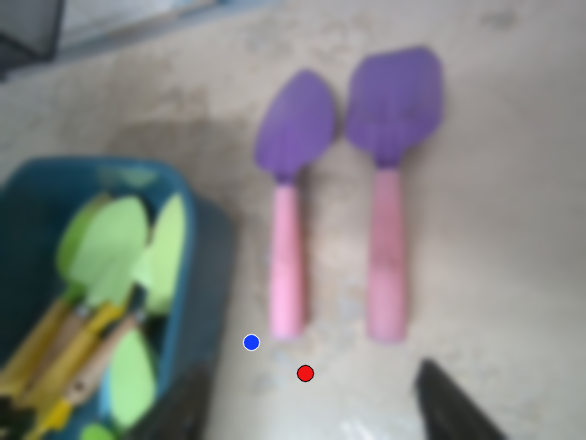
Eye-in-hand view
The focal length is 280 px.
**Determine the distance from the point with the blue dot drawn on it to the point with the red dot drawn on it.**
Estimated: 0.050 m.

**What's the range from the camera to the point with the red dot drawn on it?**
It's roughly 0.203 m from the lens.

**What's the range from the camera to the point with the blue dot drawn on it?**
It's roughly 0.226 m from the lens.

